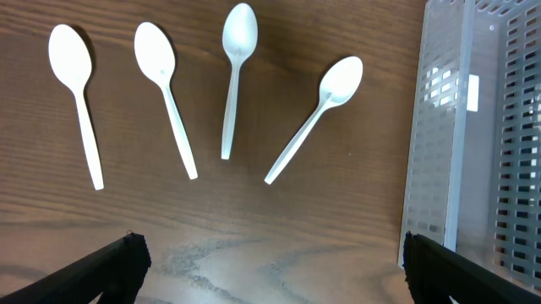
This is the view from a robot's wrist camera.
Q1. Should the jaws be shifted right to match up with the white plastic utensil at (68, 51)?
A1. No.

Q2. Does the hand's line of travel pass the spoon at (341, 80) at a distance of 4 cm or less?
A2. No.

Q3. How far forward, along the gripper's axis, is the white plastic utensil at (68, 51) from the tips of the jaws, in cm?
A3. 22.5 cm.

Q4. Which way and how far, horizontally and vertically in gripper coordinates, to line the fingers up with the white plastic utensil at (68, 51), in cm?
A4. Left: 20.9 cm / up: 4.4 cm.

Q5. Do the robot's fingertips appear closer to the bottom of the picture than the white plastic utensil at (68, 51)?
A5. Yes.

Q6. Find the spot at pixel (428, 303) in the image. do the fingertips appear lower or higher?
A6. Higher.

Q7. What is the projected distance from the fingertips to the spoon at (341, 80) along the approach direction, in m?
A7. 0.238 m.

